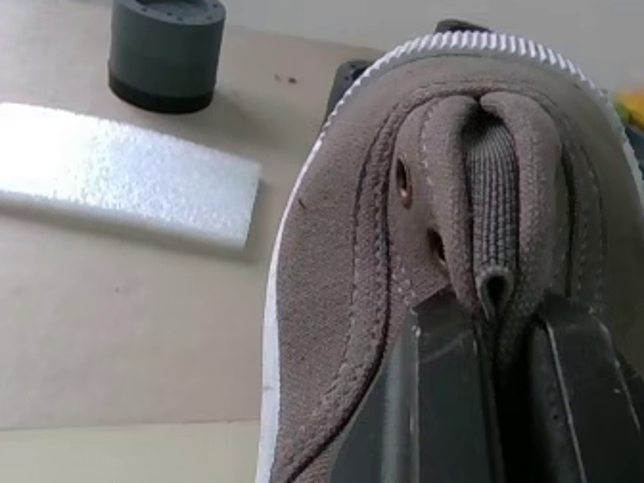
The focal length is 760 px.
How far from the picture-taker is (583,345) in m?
0.074

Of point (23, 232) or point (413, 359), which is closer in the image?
point (413, 359)

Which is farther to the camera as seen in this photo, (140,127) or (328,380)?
(140,127)

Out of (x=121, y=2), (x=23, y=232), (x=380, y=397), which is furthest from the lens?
(x=121, y=2)

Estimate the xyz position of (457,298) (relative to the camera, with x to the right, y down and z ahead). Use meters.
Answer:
(0.016, 0.007, 0.090)

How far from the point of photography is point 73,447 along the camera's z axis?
10.54 inches

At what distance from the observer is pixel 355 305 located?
0.367ft

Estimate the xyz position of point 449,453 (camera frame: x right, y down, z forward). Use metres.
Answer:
(0.011, 0.018, 0.062)

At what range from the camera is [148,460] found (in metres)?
0.269

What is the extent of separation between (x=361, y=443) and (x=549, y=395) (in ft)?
0.059

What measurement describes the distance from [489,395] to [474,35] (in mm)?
81

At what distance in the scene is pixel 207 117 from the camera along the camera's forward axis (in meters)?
0.476

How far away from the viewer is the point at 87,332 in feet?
1.029

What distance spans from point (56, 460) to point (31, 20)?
0.350 meters

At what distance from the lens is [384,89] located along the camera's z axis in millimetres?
128

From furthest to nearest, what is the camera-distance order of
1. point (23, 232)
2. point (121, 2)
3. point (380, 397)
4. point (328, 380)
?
point (121, 2)
point (23, 232)
point (328, 380)
point (380, 397)

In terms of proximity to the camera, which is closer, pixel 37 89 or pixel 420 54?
pixel 420 54

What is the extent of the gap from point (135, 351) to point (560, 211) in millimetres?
238

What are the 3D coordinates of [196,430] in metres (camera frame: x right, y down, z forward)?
(-0.046, 0.070, 0.285)

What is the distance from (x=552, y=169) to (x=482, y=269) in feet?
0.075

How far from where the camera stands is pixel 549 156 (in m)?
0.101

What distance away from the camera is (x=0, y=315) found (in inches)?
12.23
